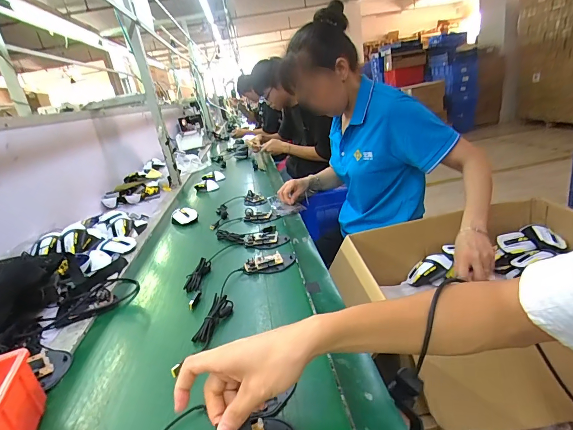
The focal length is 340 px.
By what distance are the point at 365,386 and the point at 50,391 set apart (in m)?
0.444

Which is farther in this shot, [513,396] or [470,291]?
[513,396]

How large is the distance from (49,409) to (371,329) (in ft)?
1.441

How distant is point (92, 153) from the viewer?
1.387m

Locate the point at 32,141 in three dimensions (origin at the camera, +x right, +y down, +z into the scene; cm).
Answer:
(-74.2, -21.6, 98.5)

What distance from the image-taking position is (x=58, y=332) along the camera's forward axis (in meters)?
0.608

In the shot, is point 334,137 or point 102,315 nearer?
point 102,315

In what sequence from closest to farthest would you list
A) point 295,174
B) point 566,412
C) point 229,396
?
point 229,396, point 566,412, point 295,174

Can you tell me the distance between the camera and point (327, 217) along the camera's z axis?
1.944m

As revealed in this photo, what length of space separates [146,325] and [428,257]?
66.5 cm

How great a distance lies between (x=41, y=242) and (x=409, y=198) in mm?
1006

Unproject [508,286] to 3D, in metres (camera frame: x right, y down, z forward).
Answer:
(0.242, 0.078, 0.368)

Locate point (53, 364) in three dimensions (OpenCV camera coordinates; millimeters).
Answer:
(-352, 226, 510)

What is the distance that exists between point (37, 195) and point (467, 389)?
1.147 m

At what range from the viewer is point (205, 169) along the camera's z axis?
184.6 cm

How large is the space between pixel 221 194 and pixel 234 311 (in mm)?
898

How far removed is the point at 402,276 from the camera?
2.932ft

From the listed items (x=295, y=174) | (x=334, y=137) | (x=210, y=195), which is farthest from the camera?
(x=295, y=174)

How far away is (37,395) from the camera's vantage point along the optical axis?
17.04 inches

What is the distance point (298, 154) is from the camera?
65.09 inches

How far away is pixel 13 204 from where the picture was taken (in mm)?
895

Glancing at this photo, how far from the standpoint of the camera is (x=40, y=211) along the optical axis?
3.235ft

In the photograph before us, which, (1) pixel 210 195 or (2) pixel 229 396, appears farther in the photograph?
(1) pixel 210 195
